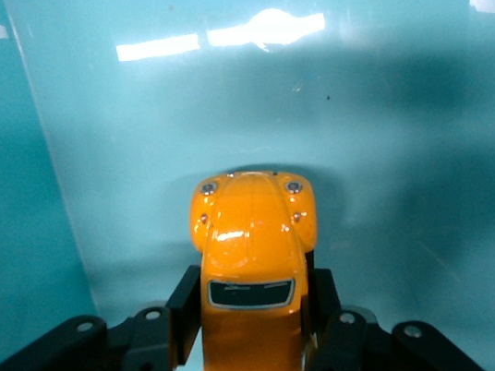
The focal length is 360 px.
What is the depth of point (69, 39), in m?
0.153
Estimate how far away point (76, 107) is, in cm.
16.1
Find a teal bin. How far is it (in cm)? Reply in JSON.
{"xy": [388, 70], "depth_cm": 14.7}
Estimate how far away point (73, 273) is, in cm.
17.8
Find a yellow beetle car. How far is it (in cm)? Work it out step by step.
Pixel: (253, 218)
Endpoints: (201, 276), (307, 276)
Size in the image = 307 - 201 = 106 px
Real size: about 3.7 cm
Depth = focal length * real size / size in the image = 360 * 3.7 / 106 = 12.6 cm
